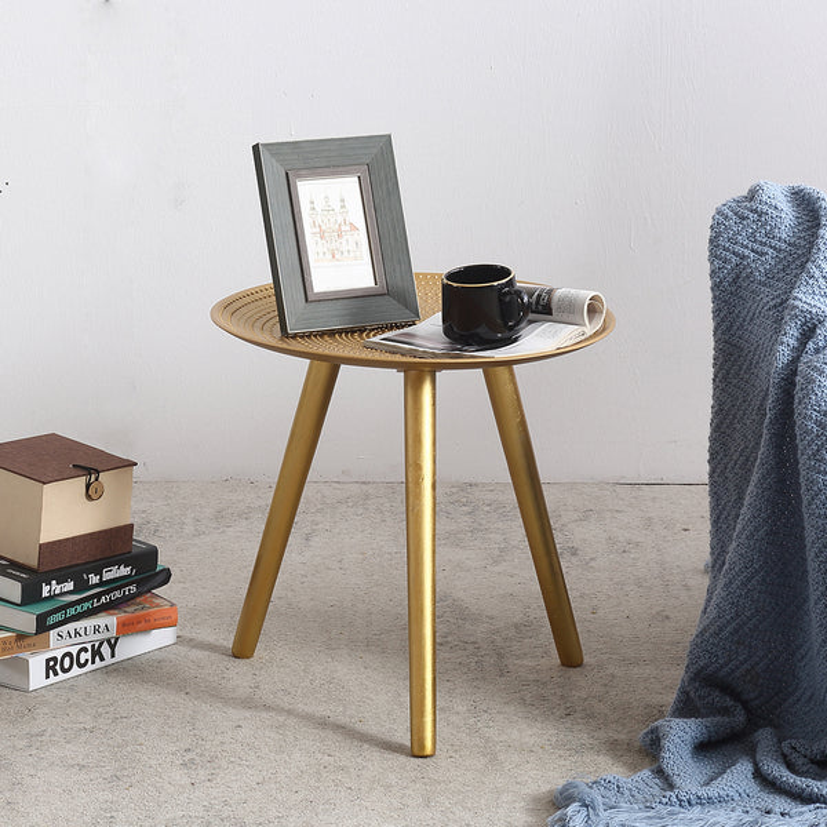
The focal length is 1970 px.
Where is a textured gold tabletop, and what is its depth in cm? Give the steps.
Position in the image: (350, 345)
Opposite edges: (212, 320), (604, 337)
Apparent size = √((604 − 212)² + (337 − 320)²) = 392 px
Actual size ≈ 41.8 cm
Depth = focal length × actual size ÷ apparent size = 1970 × 41.8 ÷ 392 = 210.1 cm
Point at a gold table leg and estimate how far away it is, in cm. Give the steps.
Position in the image: (422, 556)
Opposite edges: (419, 371), (422, 754)
Apparent size = √((422 − 419)² + (754 − 371)²) = 383 px
Actual size ≈ 39.6 cm
Depth = focal length × actual size ÷ apparent size = 1970 × 39.6 ÷ 383 = 203.7 cm
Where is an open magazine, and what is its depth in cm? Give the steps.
Position in the image: (536, 337)
Opposite edges: (365, 345), (605, 309)
Apparent size = √((605 − 365)² + (345 − 309)²) = 243 px
Actual size ≈ 25.6 cm
Depth = focal length × actual size ÷ apparent size = 1970 × 25.6 ÷ 243 = 207.5 cm
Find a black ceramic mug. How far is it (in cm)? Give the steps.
Position in the image: (483, 305)
Opposite edges: (443, 288), (524, 323)
Apparent size = √((524 − 443)² + (323 − 288)²) = 88 px
Actual size ≈ 9.1 cm
Depth = focal length × actual size ÷ apparent size = 1970 × 9.1 ÷ 88 = 203.7 cm
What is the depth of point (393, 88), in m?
2.74
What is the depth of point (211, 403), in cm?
287.0
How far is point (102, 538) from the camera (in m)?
2.24
